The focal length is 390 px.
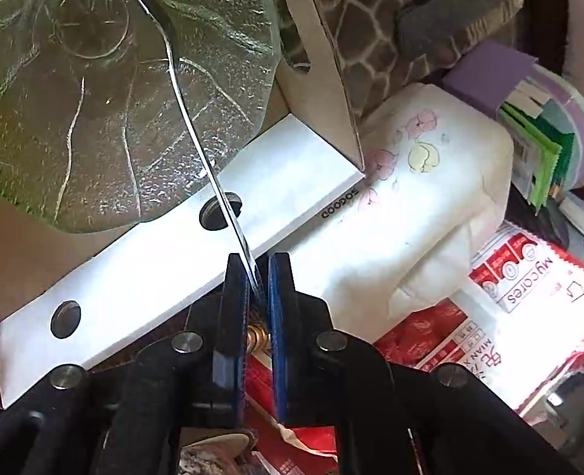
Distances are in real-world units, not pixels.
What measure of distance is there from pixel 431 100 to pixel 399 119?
0.093 feet

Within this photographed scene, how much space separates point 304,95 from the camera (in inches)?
7.39

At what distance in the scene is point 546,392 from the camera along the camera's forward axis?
0.792ft

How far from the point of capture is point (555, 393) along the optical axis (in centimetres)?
24.1

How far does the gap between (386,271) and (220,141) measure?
13.0 cm

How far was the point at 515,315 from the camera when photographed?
0.895 ft

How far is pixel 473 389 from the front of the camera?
0.068 metres

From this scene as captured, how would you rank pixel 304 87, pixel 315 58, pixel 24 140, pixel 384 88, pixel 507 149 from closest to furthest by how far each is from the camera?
1. pixel 24 140
2. pixel 315 58
3. pixel 304 87
4. pixel 507 149
5. pixel 384 88

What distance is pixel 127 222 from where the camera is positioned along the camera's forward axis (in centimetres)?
11.6

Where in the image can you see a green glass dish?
[81, 76]

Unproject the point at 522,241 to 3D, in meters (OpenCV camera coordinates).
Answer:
(0.204, 0.012, 0.304)

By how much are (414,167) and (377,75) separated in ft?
0.231

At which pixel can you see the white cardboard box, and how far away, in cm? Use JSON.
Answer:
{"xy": [157, 266], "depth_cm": 19.6}

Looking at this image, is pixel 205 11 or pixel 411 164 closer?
pixel 205 11

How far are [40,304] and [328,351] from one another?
20.3 cm

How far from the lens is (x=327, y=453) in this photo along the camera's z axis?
0.248 meters

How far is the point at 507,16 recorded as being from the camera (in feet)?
0.921

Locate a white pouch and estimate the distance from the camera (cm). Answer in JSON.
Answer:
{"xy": [435, 190], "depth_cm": 21.1}

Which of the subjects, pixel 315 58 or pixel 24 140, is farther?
pixel 315 58

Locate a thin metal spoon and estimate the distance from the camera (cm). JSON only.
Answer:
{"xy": [189, 127], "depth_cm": 12.1}

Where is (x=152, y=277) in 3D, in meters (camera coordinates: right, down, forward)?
(-0.071, 0.023, 0.193)
